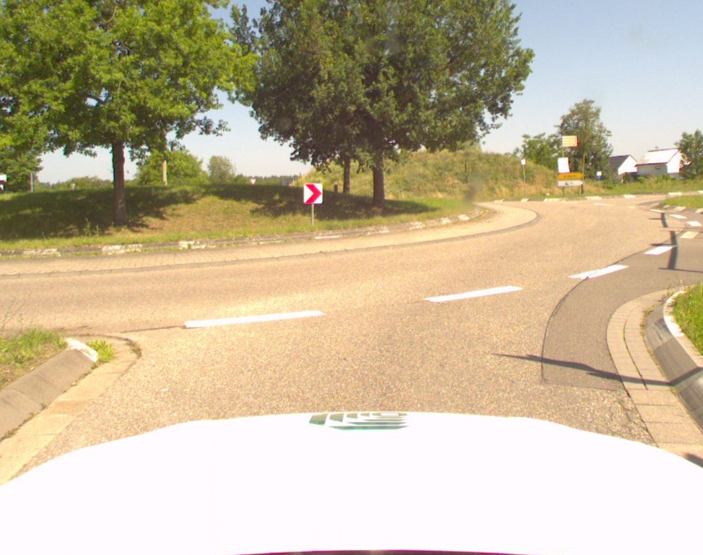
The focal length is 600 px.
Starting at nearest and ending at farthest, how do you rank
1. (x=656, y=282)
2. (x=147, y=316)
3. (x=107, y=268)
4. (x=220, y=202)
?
(x=147, y=316)
(x=656, y=282)
(x=107, y=268)
(x=220, y=202)

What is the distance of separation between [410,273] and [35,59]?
9.18m

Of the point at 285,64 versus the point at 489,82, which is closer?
the point at 489,82

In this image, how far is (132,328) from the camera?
6.53 meters

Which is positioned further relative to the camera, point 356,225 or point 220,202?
point 220,202

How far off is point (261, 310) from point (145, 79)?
9281 mm

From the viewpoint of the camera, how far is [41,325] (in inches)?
231

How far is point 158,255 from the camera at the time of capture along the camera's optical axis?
12.1 m

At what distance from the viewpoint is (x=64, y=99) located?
12.5 metres

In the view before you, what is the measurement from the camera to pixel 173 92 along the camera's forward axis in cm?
1314

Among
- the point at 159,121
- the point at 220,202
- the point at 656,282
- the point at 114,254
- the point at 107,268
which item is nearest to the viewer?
the point at 656,282

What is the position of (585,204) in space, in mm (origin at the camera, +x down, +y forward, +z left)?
(-3265, 27017, -10551)

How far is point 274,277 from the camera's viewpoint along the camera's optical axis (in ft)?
31.9

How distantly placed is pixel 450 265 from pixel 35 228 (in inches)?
442

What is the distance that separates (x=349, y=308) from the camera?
7.27 m

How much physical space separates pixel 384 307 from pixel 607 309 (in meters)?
2.53

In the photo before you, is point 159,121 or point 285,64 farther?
point 285,64

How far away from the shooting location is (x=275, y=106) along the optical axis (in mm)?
17217

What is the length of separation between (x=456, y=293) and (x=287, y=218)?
1021cm

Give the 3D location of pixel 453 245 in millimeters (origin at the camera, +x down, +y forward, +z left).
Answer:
(-708, 13159, -2201)

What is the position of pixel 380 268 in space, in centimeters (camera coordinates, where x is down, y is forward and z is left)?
(-18, 1028, -49)

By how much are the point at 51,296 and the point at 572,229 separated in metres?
12.5

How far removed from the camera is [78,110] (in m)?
13.8
